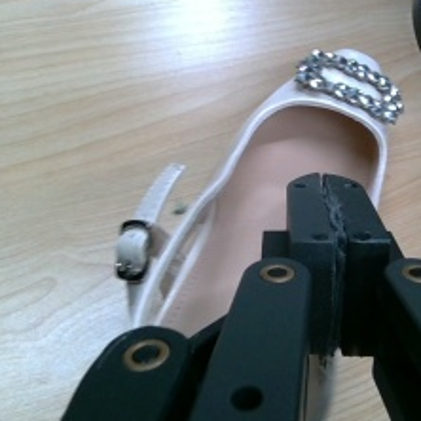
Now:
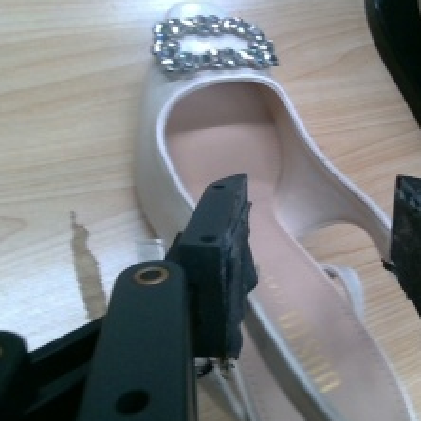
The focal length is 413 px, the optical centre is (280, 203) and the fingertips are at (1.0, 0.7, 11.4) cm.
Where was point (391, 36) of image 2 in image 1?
out of view
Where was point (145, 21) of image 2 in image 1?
[208, 64]
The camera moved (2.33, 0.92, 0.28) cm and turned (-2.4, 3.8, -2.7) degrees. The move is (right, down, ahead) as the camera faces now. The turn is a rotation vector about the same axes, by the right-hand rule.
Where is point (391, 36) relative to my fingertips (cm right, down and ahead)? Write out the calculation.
In image 1: out of view, so can't triangulate
Depth by eye ~ 28.4 cm
Right of the camera = (x - centre x) * depth / focal length = (391 - 280) * 28.4 / 413 = 7.6 cm
Down from the camera = (y - centre y) * depth / focal length = (36 - 203) * 28.4 / 413 = -11.5 cm
From the fingertips = (right, down, depth) - fingertips = (7.6, -11.5, 28.4) - (1.0, 0.7, 11.4) = (6.6, -12.2, 17.0) cm
Between the fingers? no
